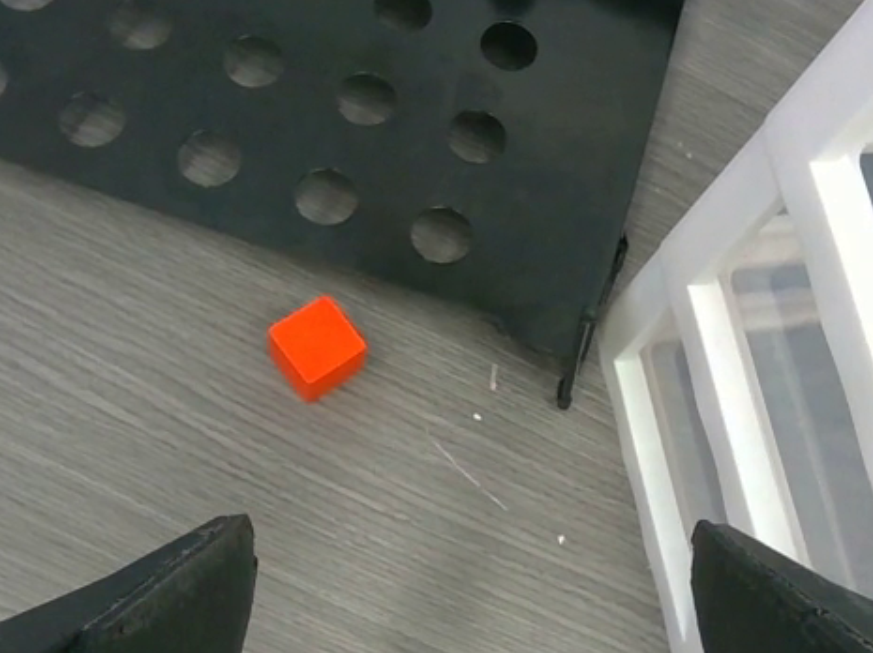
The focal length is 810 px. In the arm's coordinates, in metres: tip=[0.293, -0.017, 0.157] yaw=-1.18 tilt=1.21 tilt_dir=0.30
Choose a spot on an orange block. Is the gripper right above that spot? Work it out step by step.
Orange block: at (316, 340)
Going straight down, the gripper lands at: (380, 627)
Error right in the image ≈ -0.029 m
Error up in the image ≈ 0.093 m
Image right, in the arm's axes = (cos(yaw), sin(yaw)) = (cos(-1.18), sin(-1.18)) = (0.381, -0.925)
Image up, in the arm's axes = (-sin(yaw), cos(yaw)) = (0.925, 0.381)
Move = error right * image right + error up * image up = -0.029 * (0.381, -0.925) + 0.093 * (0.925, 0.381) = (0.075, 0.062) m
New position = tip + move = (0.293, -0.017) + (0.075, 0.062) = (0.368, 0.045) m
Distance to move = sqrt(0.075^2 + 0.062^2) = 0.097 m
Lined up (within 0.02 m)? 0.097 >= 0.02, so no
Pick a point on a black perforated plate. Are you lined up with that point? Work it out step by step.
Black perforated plate: at (398, 134)
Going straight down, the gripper lands at: (380, 627)
Error right in the image ≈ -0.003 m
Error up in the image ≈ 0.189 m
Image right, in the arm's axes = (cos(yaw), sin(yaw)) = (cos(-1.18), sin(-1.18)) = (0.381, -0.925)
Image up, in the arm's axes = (-sin(yaw), cos(yaw)) = (0.925, 0.381)
Move = error right * image right + error up * image up = -0.003 * (0.381, -0.925) + 0.189 * (0.925, 0.381) = (0.174, 0.075) m
New position = tip + move = (0.293, -0.017) + (0.174, 0.075) = (0.467, 0.058) m
Distance to move = sqrt(0.174^2 + 0.075^2) = 0.189 m
Lined up (within 0.02 m)? 0.189 >= 0.02, so no
